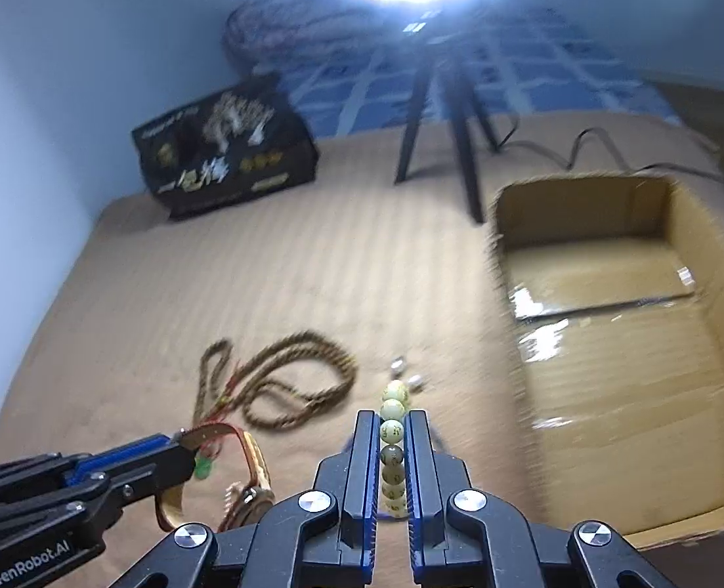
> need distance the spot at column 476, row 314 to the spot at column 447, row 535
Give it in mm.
~242 millimetres
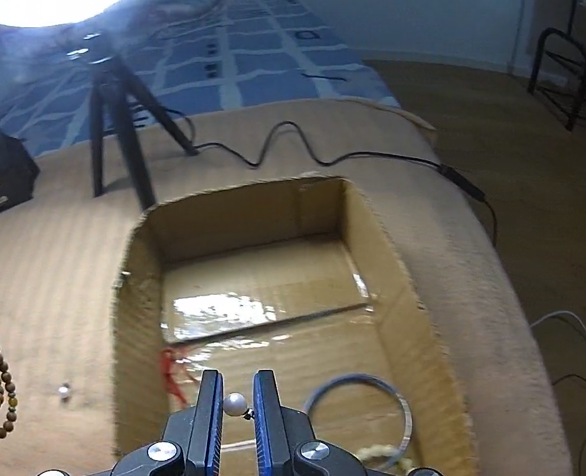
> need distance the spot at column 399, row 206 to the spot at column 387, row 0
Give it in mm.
~1442 millimetres
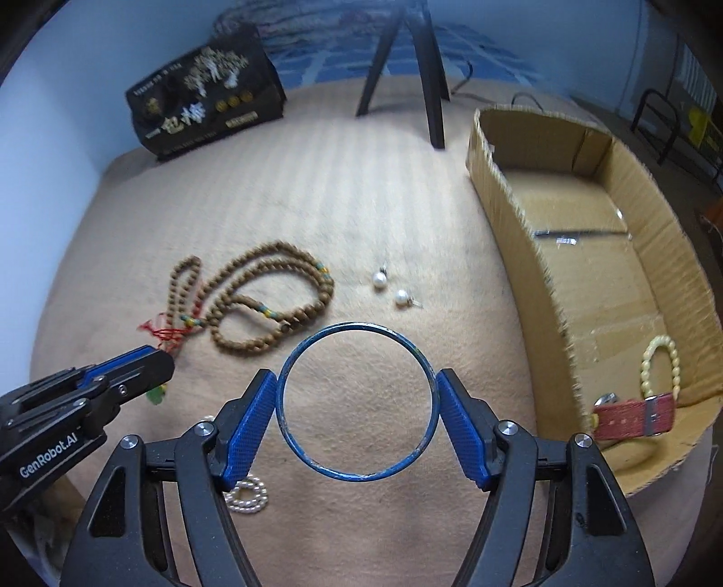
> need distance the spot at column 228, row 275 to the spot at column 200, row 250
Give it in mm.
~52 millimetres
